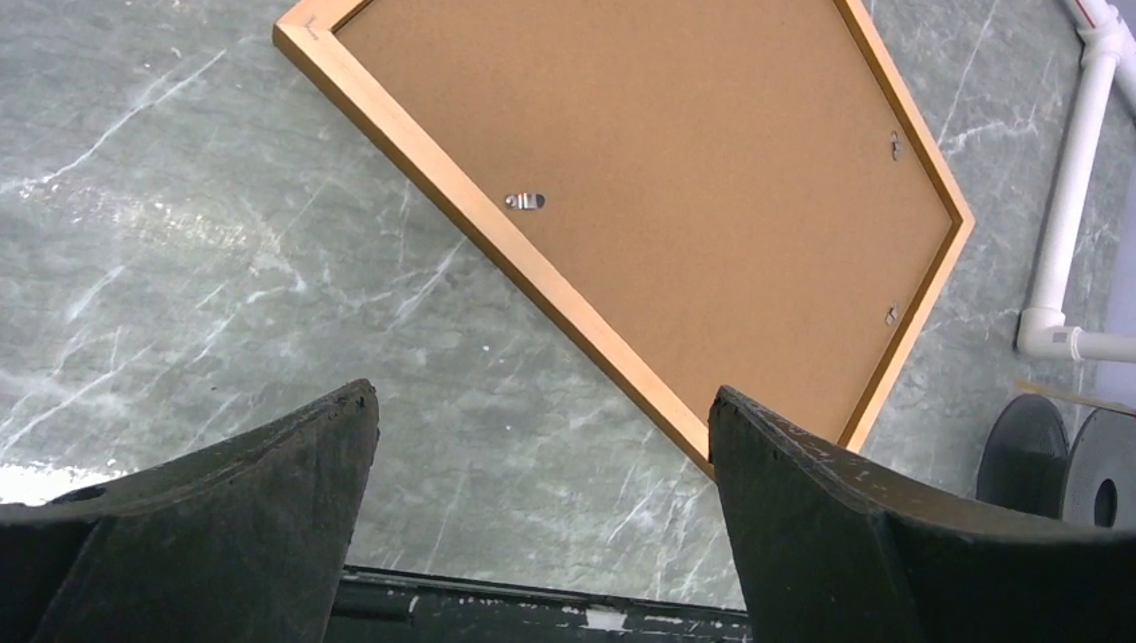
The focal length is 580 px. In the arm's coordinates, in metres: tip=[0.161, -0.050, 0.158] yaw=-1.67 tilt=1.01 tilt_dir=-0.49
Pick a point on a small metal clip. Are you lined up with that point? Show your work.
Small metal clip: at (527, 200)
Where the gripper would land if lowered straight down: (394, 362)
Gap right in the image ≈ 0.063 m
Gap up in the image ≈ 0.084 m
Image right, in the arm's axes = (cos(yaw), sin(yaw)) = (cos(-1.67), sin(-1.67)) = (-0.099, -0.995)
Image up, in the arm's axes = (-sin(yaw), cos(yaw)) = (0.995, -0.099)
Move = gap right * image right + gap up * image up = 0.063 * (-0.099, -0.995) + 0.084 * (0.995, -0.099) = (0.077, -0.071) m
Target = tip + move = (0.161, -0.050) + (0.077, -0.071) = (0.238, -0.121) m
Distance to move = sqrt(0.077^2 + (-0.071)^2) = 0.105 m
Lined up (within 0.02 m)? 0.105 >= 0.02, so no
